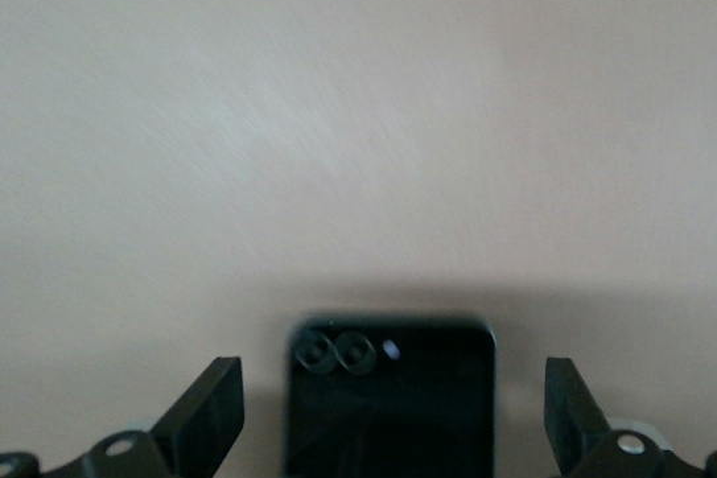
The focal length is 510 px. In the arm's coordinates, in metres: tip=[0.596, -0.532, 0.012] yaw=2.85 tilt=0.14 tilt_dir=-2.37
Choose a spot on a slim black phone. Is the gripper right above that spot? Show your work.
Slim black phone: pixel (391, 394)
Going straight down, the gripper lands at: (394, 352)
Error right in the picture ≈ -0.002 m
Error up in the picture ≈ -0.015 m
Picture right, in the arm's axes = (cos(yaw), sin(yaw)) = (cos(2.85), sin(2.85)) = (-0.958, 0.287)
Picture up, in the arm's axes = (-sin(yaw), cos(yaw)) = (-0.287, -0.958)
Move = error right · picture right + error up · picture up = -0.002 · (-0.958, 0.287) + (-0.015) · (-0.287, -0.958) = (0.006, 0.014) m
New position = tip + move = (0.596, -0.532) + (0.006, 0.014) = (0.602, -0.518) m
Length of the move = √(0.006² + 0.014²) = 0.015 m
Lined up (within 0.02 m)? 0.015 < 0.02, so yes
